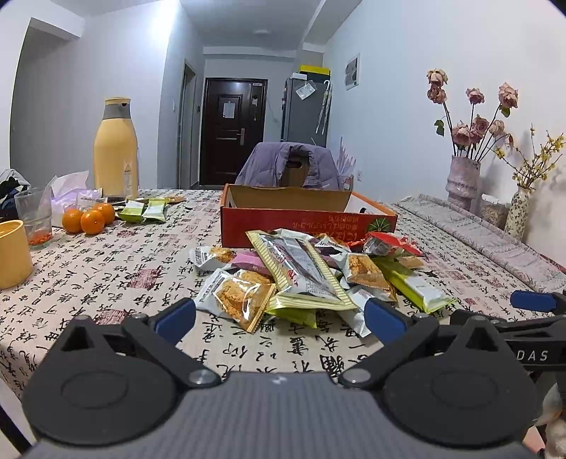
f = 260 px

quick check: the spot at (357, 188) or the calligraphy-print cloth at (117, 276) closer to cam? For the spot at (357, 188) versus the calligraphy-print cloth at (117, 276), closer to the camera is the calligraphy-print cloth at (117, 276).
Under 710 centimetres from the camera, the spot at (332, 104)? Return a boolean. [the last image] true
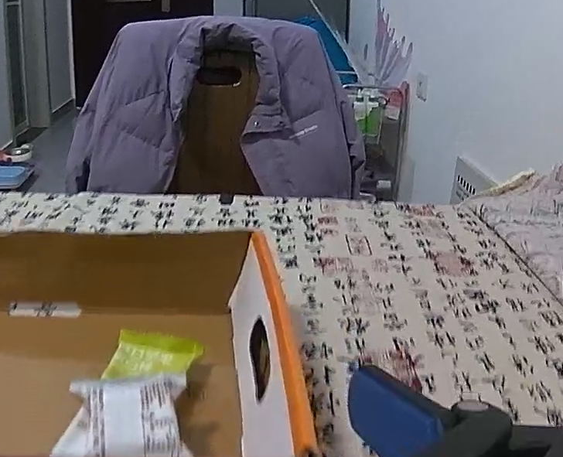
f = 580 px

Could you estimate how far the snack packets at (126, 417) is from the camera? Measured from the camera, the snack packets at (126, 417) are 26 centimetres away.
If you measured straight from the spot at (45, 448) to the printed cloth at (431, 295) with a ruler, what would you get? The real-world distance between the spot at (45, 448) and the printed cloth at (431, 295) is approximately 34 centimetres.
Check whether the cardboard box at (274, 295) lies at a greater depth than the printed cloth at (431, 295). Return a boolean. false
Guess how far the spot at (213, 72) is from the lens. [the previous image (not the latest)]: The spot at (213, 72) lies at roughly 419 centimetres from the camera.
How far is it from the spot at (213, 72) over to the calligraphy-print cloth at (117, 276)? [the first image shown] The 3D distance between the spot at (213, 72) and the calligraphy-print cloth at (117, 276) comes to 508 centimetres.
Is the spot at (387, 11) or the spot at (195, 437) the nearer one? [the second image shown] Comparing the spot at (387, 11) and the spot at (195, 437), the smaller distance from the camera belongs to the spot at (195, 437).
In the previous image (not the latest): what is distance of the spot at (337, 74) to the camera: The depth of the spot at (337, 74) is 269 centimetres.
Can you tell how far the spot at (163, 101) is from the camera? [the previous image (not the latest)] The spot at (163, 101) has a depth from the camera of 254 centimetres.
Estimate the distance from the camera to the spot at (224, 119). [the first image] Along the camera's viewing axis, the spot at (224, 119) is 457 centimetres out.
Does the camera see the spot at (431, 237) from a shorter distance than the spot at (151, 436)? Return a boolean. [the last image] false
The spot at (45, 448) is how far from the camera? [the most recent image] The camera sees the spot at (45, 448) at a depth of 29 centimetres.
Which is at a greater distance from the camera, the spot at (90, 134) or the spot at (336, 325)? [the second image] Ranking the spot at (90, 134) and the spot at (336, 325) by depth, the farther comes out as the spot at (90, 134).
